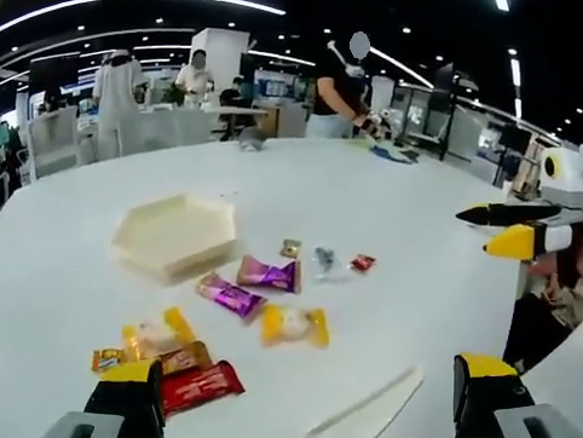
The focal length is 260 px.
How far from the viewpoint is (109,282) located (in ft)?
0.93

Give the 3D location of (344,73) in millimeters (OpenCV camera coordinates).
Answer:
(304, -891, 1350)

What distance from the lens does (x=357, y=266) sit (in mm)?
376

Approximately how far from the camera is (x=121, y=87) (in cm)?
148.7

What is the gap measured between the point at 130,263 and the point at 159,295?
9.4cm

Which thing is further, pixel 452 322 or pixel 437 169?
pixel 437 169

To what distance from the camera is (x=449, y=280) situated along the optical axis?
0.37m

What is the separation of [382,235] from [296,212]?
0.18m

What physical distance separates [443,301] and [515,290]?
0.23m

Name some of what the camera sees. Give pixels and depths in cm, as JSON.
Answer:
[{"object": "red packet", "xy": [201, 386], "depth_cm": 17.8}, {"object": "yellow-wrapped sweet", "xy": [296, 323], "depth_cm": 25.3}, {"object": "hexagonal tray", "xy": [171, 235], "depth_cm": 39.2}, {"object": "white tabletop", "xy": [394, 184], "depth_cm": 82.2}]

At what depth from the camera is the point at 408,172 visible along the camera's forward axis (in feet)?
3.42

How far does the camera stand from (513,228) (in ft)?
0.50

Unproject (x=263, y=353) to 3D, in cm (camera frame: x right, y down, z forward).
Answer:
(-3.0, 13.6, 23.2)

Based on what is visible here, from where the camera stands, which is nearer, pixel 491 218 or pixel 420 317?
pixel 491 218

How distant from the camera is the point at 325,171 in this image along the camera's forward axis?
2.749 feet

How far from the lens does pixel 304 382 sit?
0.676 ft

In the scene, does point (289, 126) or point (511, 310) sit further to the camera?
point (289, 126)

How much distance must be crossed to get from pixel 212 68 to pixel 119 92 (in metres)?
4.00
